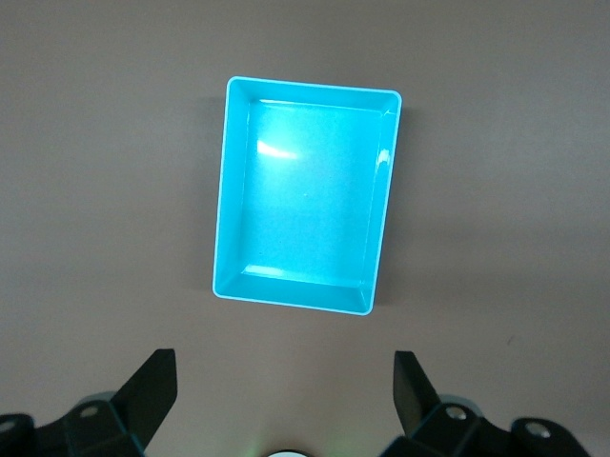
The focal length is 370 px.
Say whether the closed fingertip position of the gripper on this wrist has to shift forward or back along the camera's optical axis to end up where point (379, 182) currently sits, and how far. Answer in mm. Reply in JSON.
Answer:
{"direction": "forward", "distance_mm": 414}

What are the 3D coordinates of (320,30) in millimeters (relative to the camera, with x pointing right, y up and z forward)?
(20, 321, 585)

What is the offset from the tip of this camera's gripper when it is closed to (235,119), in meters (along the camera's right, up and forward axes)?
(-0.098, 0.233, 0.391)

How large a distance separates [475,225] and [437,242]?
6.9cm

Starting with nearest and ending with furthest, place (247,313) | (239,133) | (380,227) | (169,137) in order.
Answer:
(380,227), (239,133), (169,137), (247,313)

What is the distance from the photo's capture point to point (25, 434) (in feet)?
0.327

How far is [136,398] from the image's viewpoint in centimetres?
11.9

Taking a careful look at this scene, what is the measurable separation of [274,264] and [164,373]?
506 mm

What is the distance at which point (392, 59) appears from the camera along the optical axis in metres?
0.585

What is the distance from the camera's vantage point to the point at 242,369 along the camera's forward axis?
2.234ft

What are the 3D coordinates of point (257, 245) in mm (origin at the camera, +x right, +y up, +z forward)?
(-87, -22, 643)

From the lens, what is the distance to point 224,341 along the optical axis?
2.212 feet

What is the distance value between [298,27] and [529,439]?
62.6 centimetres

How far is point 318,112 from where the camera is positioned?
60.4 cm

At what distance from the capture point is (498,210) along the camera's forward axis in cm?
61.2

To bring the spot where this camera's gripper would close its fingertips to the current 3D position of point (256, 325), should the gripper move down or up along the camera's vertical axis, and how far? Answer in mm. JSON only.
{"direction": "down", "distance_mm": 105}

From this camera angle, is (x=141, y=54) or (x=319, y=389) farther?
(x=319, y=389)

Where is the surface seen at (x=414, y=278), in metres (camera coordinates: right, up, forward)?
(0.183, -0.079, 0.637)

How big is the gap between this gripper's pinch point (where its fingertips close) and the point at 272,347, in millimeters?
530

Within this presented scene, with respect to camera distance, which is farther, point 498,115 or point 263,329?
point 263,329

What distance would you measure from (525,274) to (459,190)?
0.186 metres

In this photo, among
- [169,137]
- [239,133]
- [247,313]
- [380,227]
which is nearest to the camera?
[380,227]

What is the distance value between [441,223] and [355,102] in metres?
0.246

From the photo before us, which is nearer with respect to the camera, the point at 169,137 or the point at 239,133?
the point at 239,133

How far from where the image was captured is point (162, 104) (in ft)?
2.019

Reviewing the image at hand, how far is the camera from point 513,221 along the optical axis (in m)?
0.613

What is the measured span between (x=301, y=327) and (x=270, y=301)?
135 mm
